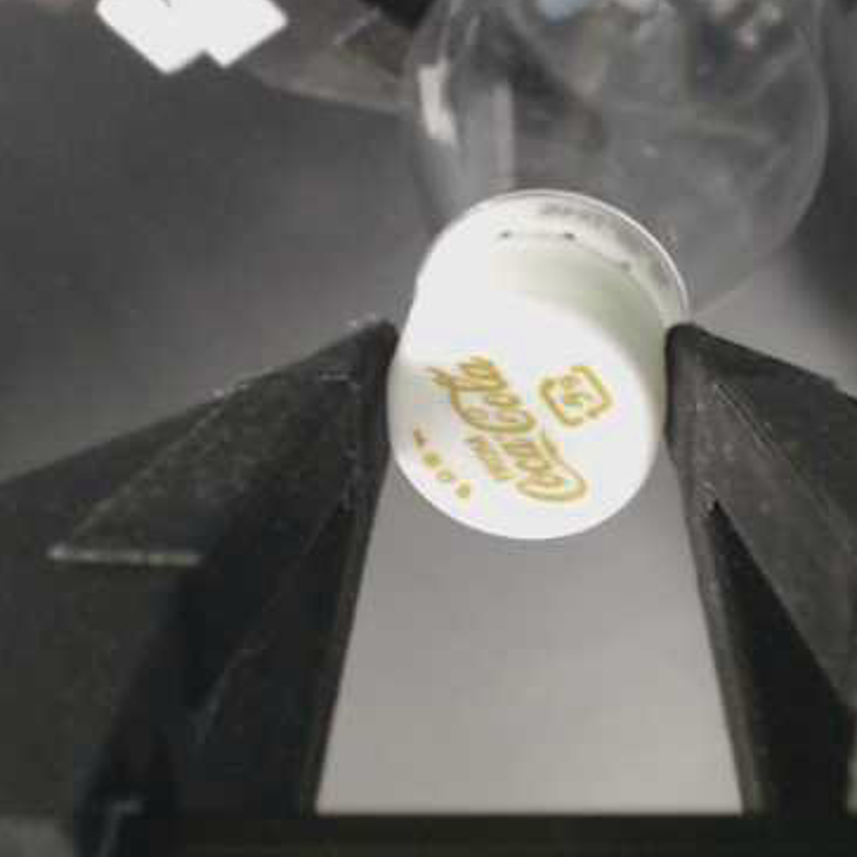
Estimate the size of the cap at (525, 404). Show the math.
True span ~ 3.8 cm
Edge pixels: (498, 535), (569, 195)
Apparent span = sqrt((569 - 498)**2 + (535 - 195)**2) = 347 px
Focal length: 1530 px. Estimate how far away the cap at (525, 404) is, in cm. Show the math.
Depth = focal length * true span / apparent span = 1530 * 3.8 / 347 = 16.8 cm
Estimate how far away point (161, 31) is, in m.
0.270
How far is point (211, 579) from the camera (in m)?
0.096
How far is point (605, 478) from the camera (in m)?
0.158
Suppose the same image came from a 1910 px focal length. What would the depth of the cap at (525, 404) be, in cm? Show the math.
Depth = focal length * true span / apparent span = 1910 * 3.8 / 347 = 20.9 cm
